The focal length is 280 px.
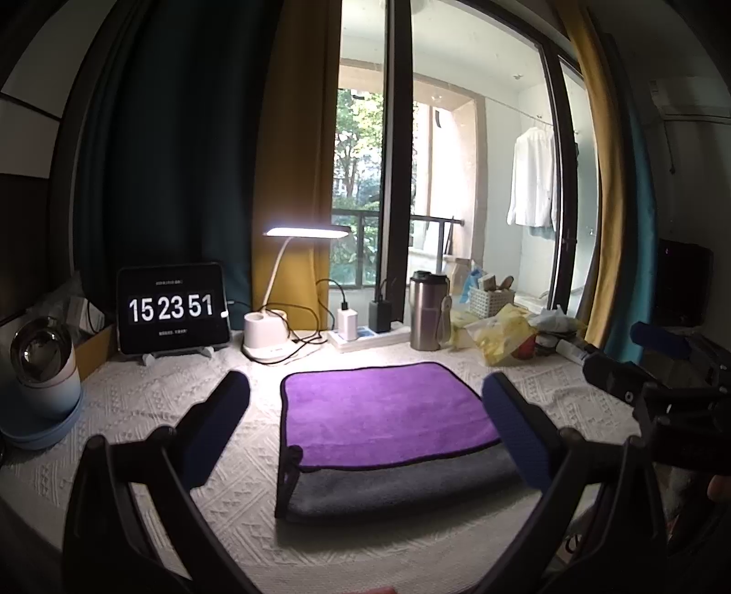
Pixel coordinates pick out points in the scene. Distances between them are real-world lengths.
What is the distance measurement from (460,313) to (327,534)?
0.601 metres

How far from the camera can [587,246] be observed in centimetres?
158.4

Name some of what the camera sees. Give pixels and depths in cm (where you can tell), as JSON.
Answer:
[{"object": "tablet clock", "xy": [172, 308], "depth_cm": 47.1}, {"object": "steel tumbler", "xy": [427, 310], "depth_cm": 56.7}, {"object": "humidifier", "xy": [39, 370]}, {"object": "towel", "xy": [384, 416], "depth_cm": 36.0}, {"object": "white textured tablecloth", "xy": [151, 407], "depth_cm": 29.7}, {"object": "lit desk lamp", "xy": [270, 329], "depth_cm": 54.1}]

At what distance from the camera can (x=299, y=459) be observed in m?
0.264

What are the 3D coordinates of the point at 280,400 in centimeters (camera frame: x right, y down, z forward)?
(-12.2, 15.7, 38.4)

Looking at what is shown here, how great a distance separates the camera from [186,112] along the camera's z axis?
16.33 inches

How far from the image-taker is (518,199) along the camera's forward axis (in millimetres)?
1790

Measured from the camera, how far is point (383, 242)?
0.776m

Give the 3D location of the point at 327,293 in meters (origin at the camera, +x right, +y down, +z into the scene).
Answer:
(-0.080, -0.004, 0.631)

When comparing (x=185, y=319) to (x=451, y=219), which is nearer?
(x=185, y=319)

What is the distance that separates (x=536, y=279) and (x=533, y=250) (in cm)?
28.0

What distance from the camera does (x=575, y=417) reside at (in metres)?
0.308

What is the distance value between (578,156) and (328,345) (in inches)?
94.09

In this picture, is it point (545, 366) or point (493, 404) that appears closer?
point (493, 404)

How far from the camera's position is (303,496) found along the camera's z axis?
20.0 centimetres

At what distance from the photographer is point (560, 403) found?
350 mm

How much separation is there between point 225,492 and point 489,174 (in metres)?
2.727

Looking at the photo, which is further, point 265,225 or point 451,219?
point 451,219
